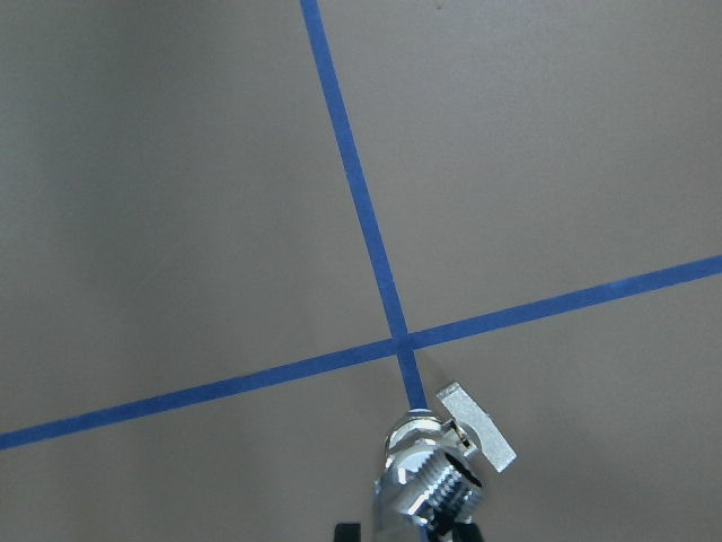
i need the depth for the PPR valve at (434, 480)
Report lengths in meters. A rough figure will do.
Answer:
Roughly 0.17 m from the viewpoint.
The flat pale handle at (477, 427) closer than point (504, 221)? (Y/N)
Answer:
Y
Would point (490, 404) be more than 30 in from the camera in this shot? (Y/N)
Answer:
N
